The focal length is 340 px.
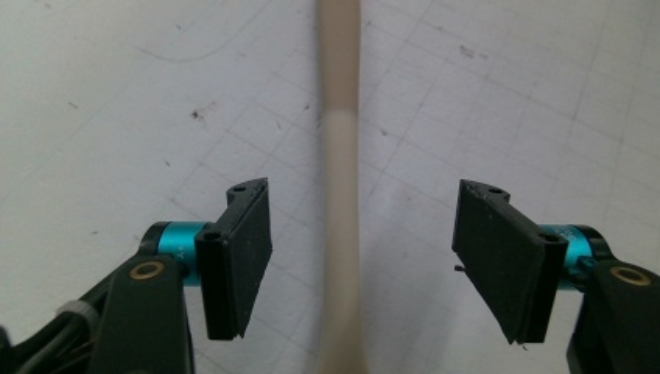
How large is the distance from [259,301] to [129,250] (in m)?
0.054

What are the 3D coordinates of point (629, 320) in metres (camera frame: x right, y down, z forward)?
(0.046, 0.020, 0.051)

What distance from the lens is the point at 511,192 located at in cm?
14.9

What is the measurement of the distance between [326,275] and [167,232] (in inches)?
2.57

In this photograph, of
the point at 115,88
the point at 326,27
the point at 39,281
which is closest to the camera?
the point at 39,281

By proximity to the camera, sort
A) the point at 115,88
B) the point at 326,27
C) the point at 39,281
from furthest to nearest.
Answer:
the point at 326,27 > the point at 115,88 > the point at 39,281

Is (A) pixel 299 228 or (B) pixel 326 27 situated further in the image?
(B) pixel 326 27

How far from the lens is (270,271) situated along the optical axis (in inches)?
5.08

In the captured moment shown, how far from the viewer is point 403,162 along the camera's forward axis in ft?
0.500

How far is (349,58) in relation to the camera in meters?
0.176

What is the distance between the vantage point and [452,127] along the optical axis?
162 millimetres

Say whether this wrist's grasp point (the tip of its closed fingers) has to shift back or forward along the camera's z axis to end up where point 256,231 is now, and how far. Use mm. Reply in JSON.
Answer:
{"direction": "back", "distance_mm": 27}

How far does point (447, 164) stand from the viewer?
0.153m

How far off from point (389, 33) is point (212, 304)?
0.556ft

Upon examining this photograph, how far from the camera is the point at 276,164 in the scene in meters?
0.148

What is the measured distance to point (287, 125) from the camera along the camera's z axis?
15.7cm

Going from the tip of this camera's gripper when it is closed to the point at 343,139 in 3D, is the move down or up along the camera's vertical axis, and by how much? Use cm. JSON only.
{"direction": "up", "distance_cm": 2.8}

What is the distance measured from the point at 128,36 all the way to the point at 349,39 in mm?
116

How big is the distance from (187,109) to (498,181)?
147mm

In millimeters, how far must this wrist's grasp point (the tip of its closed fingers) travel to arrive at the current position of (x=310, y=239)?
33

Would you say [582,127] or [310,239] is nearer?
[310,239]

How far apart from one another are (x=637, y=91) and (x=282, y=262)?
0.206 m

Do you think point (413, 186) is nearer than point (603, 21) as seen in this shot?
Yes

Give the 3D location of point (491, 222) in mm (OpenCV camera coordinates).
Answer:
(38, 8, 78)

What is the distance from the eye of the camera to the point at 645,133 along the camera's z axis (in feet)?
0.550

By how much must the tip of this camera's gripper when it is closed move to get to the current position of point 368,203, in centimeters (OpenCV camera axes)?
(0.6, 0.1, 3.1)

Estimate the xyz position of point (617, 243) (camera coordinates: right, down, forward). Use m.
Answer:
(0.122, 0.025, 0.142)
